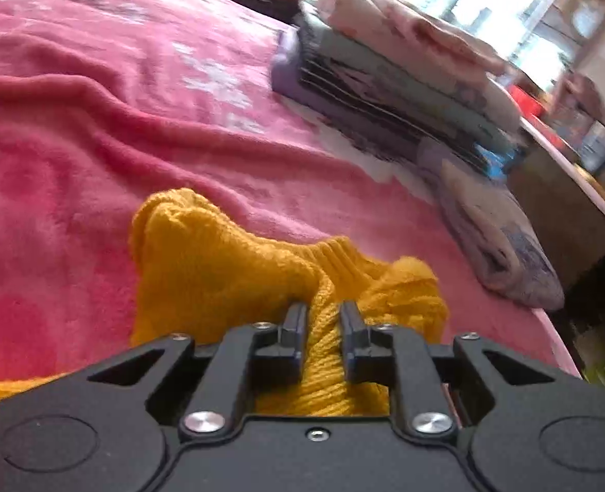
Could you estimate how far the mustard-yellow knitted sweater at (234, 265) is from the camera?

123mm

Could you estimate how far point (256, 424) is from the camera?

65mm

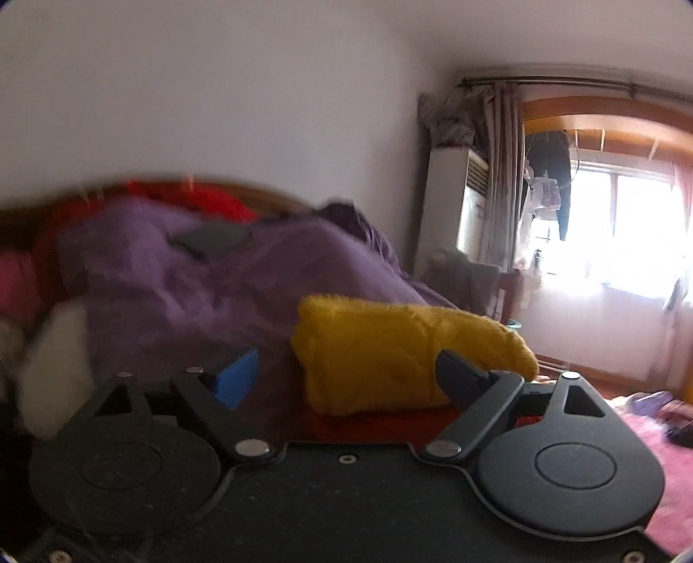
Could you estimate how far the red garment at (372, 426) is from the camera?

165mm

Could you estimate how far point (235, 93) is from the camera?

981mm

